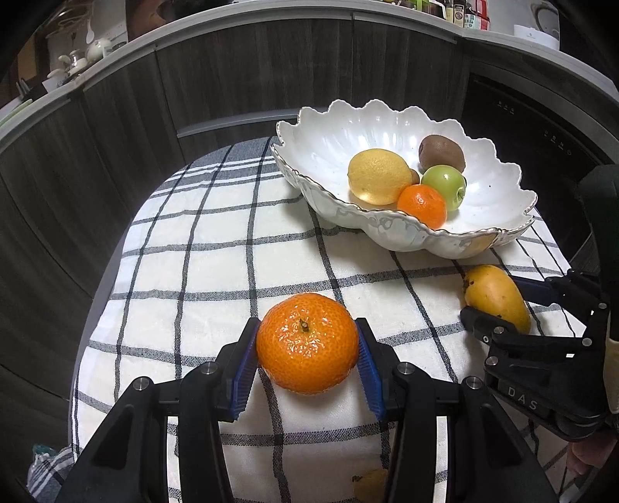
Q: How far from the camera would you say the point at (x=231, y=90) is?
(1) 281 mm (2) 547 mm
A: 2
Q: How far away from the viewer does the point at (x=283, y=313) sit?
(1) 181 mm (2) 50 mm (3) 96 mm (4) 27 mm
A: 3
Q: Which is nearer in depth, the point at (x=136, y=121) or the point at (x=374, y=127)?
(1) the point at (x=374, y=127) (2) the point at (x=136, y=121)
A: 1
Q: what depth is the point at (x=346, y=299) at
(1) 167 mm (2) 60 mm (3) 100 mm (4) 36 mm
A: 1
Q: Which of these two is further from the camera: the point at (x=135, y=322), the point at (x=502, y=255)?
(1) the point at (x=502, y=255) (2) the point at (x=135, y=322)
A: 1
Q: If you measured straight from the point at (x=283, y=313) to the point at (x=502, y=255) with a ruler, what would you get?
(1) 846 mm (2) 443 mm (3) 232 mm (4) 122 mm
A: 3
